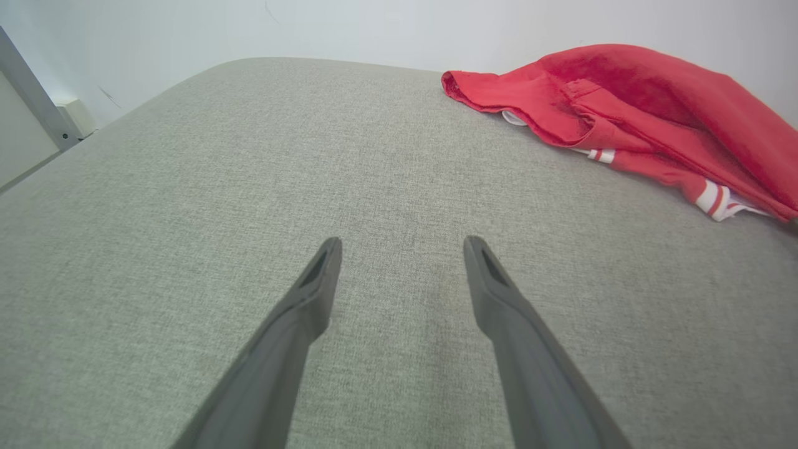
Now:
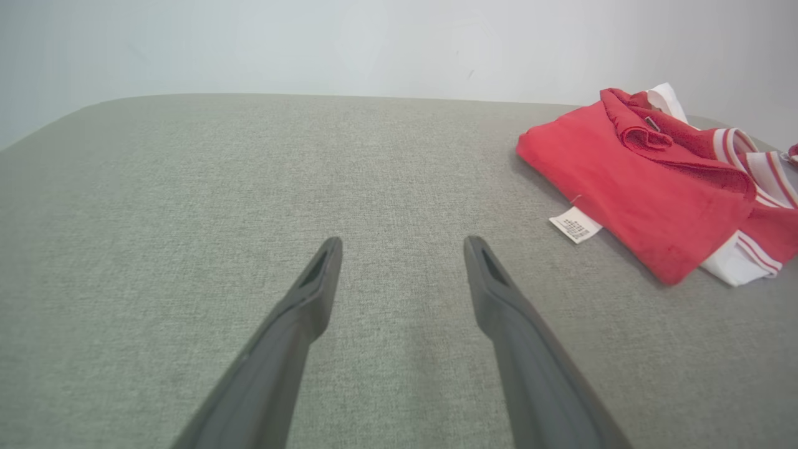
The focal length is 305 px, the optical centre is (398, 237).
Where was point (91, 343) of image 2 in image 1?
[261, 267]
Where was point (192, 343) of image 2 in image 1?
[350, 284]
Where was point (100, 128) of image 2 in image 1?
[250, 81]
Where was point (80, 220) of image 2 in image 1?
[245, 159]
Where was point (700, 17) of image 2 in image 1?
out of view
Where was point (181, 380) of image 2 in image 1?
[340, 315]
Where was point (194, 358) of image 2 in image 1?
[351, 299]
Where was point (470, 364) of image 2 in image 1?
[619, 363]
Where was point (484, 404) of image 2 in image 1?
[633, 405]
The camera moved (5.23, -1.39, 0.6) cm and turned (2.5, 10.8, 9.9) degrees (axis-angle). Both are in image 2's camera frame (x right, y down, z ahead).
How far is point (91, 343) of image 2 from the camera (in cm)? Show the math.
Same point in image 1: (261, 267)
Lens distortion: too large to triangulate
Estimated depth ~ 14.4 cm
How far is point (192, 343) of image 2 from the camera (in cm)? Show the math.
Same point in image 1: (350, 284)
Lens distortion: small
Without the rotation = (350, 284) rotated by (-2.5, -10.8, -9.9) degrees = (299, 313)
Parallax in x = 299 - 192 = 107 px
Pixels from centre = 299 - 398 = -99 px
Depth = (focal length * move right - pixels from centre * move ahead) / parallax = (305 * 5.23 - (-99) * 0.6) / 107 = (1595.15 - (-59.4)) / 107 = 1654.55 / 107 = 15.5 cm
